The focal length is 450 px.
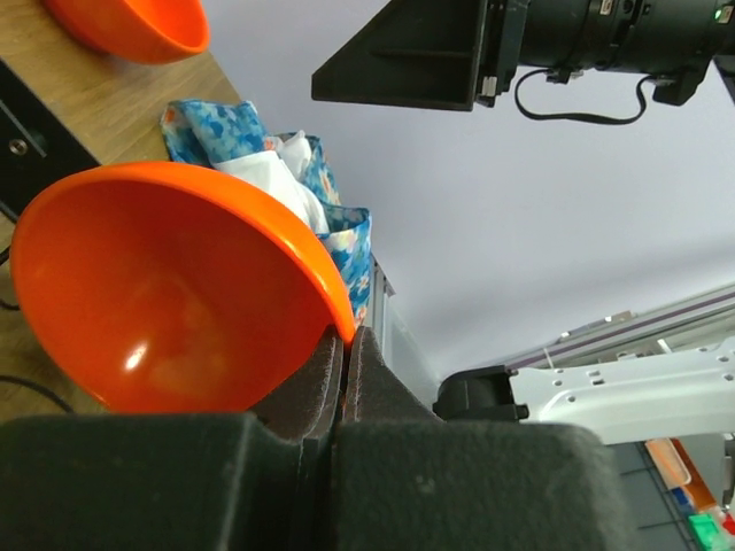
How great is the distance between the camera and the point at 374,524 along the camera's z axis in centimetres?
2.9

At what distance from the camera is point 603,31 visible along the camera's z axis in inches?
8.71

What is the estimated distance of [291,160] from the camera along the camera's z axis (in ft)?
1.377

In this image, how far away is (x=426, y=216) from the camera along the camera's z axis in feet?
1.984

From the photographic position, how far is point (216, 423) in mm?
34

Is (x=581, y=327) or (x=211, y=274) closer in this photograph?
(x=211, y=274)

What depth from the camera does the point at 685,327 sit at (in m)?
0.670

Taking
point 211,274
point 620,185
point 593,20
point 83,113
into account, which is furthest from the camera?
point 620,185

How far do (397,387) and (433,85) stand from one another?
0.168 m

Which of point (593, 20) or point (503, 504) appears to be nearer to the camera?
point (503, 504)

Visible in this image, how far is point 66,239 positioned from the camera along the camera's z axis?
139 mm

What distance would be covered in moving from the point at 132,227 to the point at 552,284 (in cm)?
62.2

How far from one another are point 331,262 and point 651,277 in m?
0.661

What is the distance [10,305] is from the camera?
18.6 centimetres

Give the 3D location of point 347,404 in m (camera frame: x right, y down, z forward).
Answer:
(-0.004, 0.024, 0.086)

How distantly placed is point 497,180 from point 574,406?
1.035ft

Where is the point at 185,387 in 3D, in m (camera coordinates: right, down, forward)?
(-0.074, 0.043, 0.179)

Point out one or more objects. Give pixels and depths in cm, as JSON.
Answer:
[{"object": "bowl", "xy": [171, 299], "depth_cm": 17.7}]
